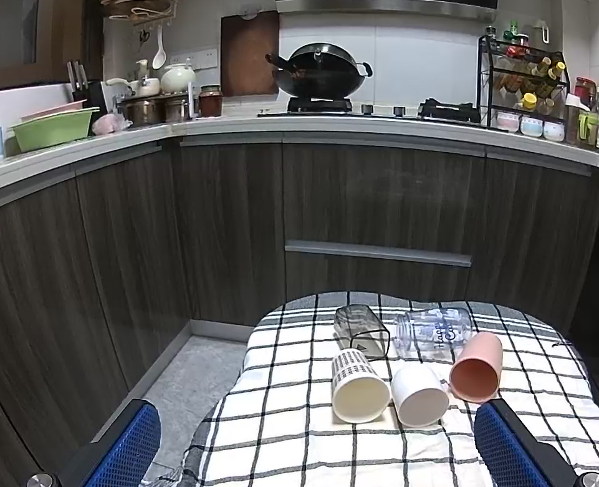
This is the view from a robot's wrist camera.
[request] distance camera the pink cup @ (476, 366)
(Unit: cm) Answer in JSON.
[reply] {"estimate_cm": 48.8}
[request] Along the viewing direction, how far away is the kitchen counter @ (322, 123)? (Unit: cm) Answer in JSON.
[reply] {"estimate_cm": 106.4}
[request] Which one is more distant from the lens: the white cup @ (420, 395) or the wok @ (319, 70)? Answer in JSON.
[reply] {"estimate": "wok"}
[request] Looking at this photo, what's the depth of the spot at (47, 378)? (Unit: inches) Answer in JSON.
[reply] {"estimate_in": 27.7}
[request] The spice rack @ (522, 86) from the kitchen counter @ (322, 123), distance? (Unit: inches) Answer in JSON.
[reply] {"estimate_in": 33.8}
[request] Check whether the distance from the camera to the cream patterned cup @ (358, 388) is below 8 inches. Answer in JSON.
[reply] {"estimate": false}
